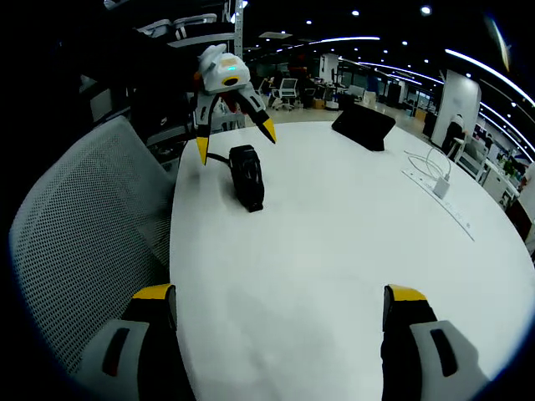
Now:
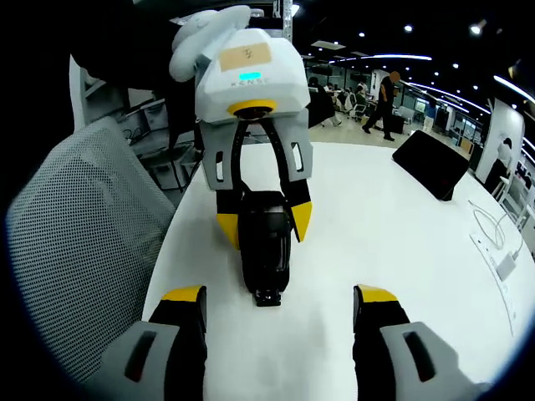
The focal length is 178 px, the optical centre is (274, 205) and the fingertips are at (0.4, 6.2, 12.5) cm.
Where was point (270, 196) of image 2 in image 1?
[246, 148]
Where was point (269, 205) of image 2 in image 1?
[244, 149]
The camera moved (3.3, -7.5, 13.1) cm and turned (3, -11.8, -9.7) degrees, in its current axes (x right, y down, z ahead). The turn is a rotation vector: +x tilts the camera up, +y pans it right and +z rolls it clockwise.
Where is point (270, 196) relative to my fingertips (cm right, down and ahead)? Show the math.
Same point in image 1: (246, 148)
Lens distortion: too large to triangulate
Depth by eye ≈ 15.7 cm
Right of the camera = (x − centre x) × depth ÷ focal length = (270 − 274) × 15.7 ÷ 178 = -0.4 cm
Down from the camera = (y − centre y) × depth ÷ focal length = (196 − 205) × 15.7 ÷ 178 = -0.8 cm
Offset = (right, down, depth) − fingertips = (-0.4, -0.8, 15.7) − (0.4, 6.2, 12.5) = (-0.8, -7.0, 3.2) cm
Between the fingers? no
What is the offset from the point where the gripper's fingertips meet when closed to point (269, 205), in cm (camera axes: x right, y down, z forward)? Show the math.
Same point in image 1: (244, 149)
Lens distortion: too large to triangulate
Depth by eye ≈ 15.0 cm
Right of the camera = (x − centre x) × depth ÷ focal length = (269 − 274) × 15.0 ÷ 178 = -0.4 cm
Down from the camera = (y − centre y) × depth ÷ focal length = (205 − 205) × 15.0 ÷ 178 = 0.0 cm
Offset = (right, down, depth) − fingertips = (-0.4, 0.0, 15.0) − (0.4, 6.2, 12.5) = (-0.8, -6.2, 2.5) cm
Between the fingers? no
